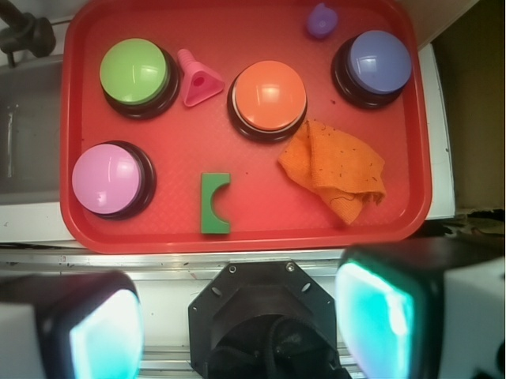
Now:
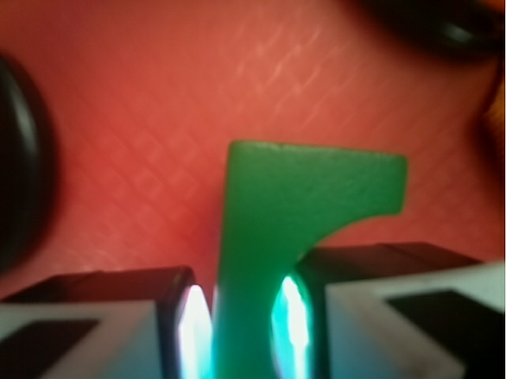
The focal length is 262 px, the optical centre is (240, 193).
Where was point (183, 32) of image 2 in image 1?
[192, 142]
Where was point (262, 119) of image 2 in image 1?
[214, 165]
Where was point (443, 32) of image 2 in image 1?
[262, 138]
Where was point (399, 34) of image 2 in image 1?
[252, 138]
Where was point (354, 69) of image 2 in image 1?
[240, 149]
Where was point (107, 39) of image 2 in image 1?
[170, 144]
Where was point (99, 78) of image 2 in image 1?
[168, 155]
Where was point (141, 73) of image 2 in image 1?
[180, 153]
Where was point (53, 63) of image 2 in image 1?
[153, 150]
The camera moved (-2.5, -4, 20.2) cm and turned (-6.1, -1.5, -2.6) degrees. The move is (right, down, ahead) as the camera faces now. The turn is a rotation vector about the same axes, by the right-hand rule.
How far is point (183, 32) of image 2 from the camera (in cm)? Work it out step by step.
Same point in image 1: (192, 142)
Lens distortion: too large to triangulate
Depth by eye ≈ 7.6 cm
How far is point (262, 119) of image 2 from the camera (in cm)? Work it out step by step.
Same point in image 1: (214, 165)
Lens distortion: small
Without the rotation = (214, 165) rotated by (6.1, 1.5, 2.6) degrees = (222, 135)
Parallax in x = 222 - 262 = -40 px
Pixels from centre = 222 - 240 = -18 px
Depth = (focal length × move right - pixels from centre × move ahead) / parallax = (262 × (-2.5) - (-18) × 20.2) / (-40) = (-655 - (-363.6)) / (-40) = -291.4 / (-40) = 7.3 cm
